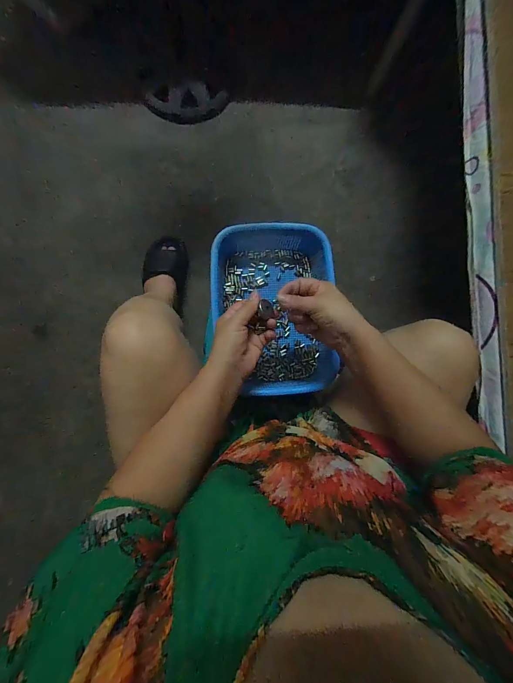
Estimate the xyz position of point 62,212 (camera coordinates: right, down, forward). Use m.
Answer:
(-0.539, -0.359, 0.809)

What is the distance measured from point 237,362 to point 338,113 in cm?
85.2

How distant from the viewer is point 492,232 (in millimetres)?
474

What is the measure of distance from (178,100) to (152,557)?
109.1 cm

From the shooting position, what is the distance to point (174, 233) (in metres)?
0.898

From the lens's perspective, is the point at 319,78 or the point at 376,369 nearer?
the point at 376,369

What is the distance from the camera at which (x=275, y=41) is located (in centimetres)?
79.4

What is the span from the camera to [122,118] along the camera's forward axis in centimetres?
84.8

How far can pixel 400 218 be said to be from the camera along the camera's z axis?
80.6 centimetres

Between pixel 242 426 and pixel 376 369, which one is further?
pixel 242 426

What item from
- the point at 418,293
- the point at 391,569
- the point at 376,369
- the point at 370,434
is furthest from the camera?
the point at 418,293

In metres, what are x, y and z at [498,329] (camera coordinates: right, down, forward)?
(0.380, -0.019, 0.457)

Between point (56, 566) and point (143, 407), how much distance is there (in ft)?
0.542

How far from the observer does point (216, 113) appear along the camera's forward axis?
88.0 centimetres

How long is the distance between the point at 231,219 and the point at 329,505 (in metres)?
0.861

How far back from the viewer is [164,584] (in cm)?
20.2

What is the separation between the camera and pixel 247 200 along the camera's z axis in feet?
3.007

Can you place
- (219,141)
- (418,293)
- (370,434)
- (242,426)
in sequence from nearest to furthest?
(370,434), (242,426), (418,293), (219,141)

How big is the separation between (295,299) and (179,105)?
2.764ft

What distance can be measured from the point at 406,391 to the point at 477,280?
272 millimetres

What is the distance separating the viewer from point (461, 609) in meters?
0.178

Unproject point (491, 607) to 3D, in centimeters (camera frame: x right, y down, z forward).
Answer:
(14.9, 16.8, 18.4)
